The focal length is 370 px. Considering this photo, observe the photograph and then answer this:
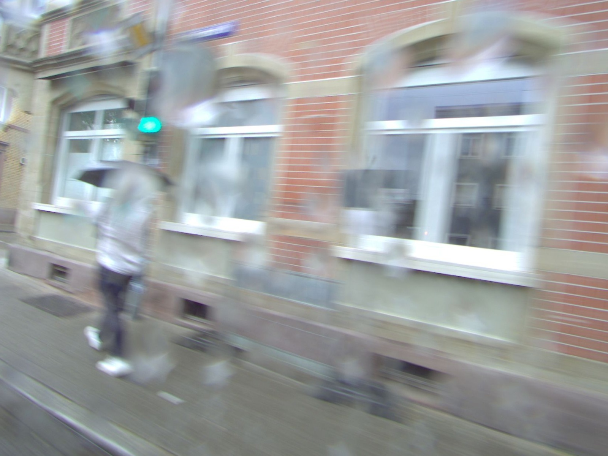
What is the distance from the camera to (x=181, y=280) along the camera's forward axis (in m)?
4.98

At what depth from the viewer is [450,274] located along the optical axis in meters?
3.39

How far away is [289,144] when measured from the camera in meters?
4.37

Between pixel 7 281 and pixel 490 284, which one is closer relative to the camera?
pixel 490 284

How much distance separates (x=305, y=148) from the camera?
4.22 metres

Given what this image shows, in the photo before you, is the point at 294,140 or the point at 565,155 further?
the point at 294,140

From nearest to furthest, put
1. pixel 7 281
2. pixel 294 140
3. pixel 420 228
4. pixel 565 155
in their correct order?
pixel 565 155 → pixel 294 140 → pixel 420 228 → pixel 7 281

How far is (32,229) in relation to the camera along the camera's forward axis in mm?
6725

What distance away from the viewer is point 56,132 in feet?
22.5

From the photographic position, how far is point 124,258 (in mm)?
3417

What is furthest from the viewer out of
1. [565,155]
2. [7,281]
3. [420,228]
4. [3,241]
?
[3,241]

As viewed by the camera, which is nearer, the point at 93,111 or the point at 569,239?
the point at 569,239

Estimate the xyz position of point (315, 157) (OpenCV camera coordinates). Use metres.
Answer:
(0.13, -0.75, 4.19)

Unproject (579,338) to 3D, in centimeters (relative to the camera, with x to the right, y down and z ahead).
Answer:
(212, 82, 294)

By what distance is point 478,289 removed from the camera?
3.34 m

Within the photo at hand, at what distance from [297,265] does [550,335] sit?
7.74 feet

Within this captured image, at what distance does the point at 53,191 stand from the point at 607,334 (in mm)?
8203

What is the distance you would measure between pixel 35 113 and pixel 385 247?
702cm

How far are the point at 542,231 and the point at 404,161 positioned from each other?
3.96 m

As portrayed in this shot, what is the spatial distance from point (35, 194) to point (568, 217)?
794 centimetres

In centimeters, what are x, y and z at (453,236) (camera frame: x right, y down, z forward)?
(312, 18, 794)

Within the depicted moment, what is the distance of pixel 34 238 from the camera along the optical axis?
6644mm

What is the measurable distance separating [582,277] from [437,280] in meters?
1.08
